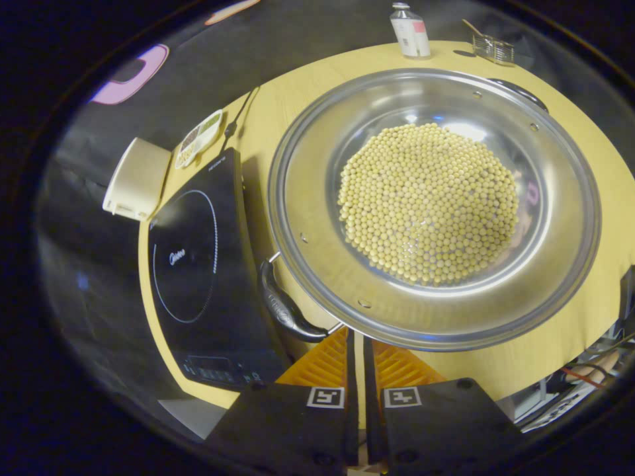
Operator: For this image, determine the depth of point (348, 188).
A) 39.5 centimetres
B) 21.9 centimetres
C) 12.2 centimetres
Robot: B
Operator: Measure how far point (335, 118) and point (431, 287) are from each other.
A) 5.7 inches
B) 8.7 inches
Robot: B
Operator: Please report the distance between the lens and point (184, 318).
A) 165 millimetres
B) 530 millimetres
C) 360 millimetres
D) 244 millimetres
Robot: D
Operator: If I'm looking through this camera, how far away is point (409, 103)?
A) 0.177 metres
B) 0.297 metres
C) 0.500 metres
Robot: A
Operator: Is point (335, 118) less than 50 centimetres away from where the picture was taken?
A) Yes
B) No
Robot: A
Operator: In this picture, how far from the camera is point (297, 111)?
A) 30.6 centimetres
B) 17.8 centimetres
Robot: A
